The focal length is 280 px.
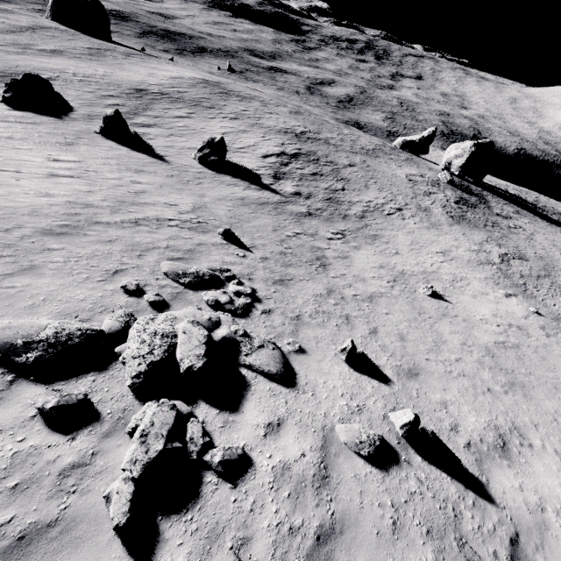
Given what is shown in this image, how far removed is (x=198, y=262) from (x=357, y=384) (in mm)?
7310

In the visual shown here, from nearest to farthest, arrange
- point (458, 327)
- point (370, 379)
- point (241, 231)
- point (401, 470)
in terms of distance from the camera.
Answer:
point (401, 470) < point (370, 379) < point (458, 327) < point (241, 231)

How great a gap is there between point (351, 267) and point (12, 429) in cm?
1395

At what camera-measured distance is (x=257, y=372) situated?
7199 mm

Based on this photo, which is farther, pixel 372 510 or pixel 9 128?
pixel 9 128

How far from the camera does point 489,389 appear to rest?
941cm

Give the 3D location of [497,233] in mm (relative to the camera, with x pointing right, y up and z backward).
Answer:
(21390, 4624, -27656)

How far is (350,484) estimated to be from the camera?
212 inches

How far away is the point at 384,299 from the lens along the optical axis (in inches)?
517

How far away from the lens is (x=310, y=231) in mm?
18172

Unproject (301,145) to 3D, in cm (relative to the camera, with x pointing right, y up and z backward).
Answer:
(253, 1652, -3444)

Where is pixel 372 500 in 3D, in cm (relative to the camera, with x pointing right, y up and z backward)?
(172, -413, -525)

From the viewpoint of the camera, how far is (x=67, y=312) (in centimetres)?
705

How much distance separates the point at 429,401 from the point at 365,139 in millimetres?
48113

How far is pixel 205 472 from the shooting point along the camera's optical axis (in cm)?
485

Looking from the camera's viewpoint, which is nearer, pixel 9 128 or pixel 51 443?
pixel 51 443

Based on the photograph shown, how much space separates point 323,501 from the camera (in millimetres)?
4973

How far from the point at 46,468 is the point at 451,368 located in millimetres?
11107

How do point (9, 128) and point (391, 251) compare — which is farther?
point (9, 128)

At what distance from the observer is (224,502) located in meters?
4.56

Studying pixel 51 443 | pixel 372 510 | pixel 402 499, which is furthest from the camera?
pixel 402 499

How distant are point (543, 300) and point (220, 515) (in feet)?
73.8

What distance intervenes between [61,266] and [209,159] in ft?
57.7
